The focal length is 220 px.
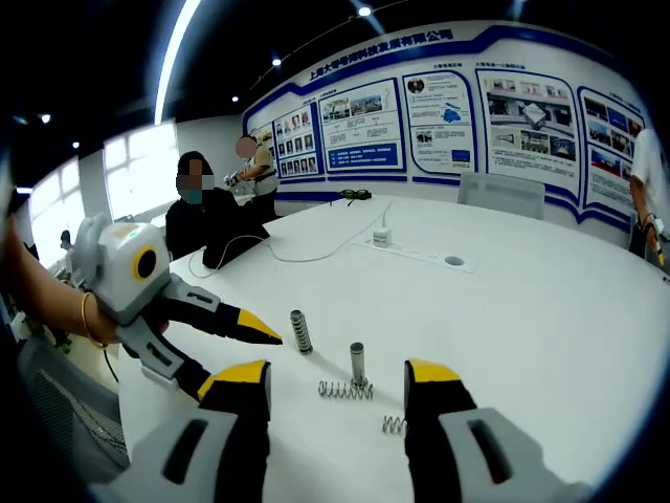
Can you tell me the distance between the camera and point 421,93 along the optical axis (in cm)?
158.6

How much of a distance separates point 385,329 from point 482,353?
126 mm

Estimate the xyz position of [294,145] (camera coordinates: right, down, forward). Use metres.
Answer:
(-0.693, -1.786, 3.074)

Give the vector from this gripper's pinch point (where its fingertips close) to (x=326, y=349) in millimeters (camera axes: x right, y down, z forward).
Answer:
(-19, 44, 117)

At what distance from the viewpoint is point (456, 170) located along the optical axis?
1.739 meters

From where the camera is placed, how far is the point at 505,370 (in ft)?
0.541

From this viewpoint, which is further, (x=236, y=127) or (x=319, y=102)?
(x=236, y=127)

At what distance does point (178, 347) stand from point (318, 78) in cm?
325.6

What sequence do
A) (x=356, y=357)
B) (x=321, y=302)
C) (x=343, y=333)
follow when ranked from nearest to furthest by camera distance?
(x=356, y=357)
(x=343, y=333)
(x=321, y=302)

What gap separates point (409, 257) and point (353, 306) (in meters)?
0.191

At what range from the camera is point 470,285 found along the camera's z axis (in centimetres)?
31.8

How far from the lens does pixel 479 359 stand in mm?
189

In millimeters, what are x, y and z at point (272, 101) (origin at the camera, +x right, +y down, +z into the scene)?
(-1149, -2742, 2976)

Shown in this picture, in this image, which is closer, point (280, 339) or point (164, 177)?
point (280, 339)

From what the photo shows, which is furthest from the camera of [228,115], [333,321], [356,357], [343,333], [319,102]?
[228,115]

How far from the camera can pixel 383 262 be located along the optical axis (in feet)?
1.408

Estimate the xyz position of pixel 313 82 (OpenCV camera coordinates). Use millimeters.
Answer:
(-351, -2448, 2310)

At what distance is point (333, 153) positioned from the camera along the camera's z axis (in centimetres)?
267.1

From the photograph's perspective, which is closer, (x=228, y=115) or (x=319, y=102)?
(x=319, y=102)

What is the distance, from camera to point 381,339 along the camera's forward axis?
0.248 meters

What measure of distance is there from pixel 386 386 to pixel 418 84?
2401mm

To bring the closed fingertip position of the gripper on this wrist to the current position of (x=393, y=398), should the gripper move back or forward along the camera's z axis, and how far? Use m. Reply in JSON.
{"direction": "forward", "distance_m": 0.047}

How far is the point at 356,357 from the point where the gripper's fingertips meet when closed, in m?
0.050

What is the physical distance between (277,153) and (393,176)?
2.236 m

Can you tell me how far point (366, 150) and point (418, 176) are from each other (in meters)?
0.698

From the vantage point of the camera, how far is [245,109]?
11.892ft

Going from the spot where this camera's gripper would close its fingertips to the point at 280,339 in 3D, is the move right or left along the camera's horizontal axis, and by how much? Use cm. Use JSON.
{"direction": "left", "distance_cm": 5.9}
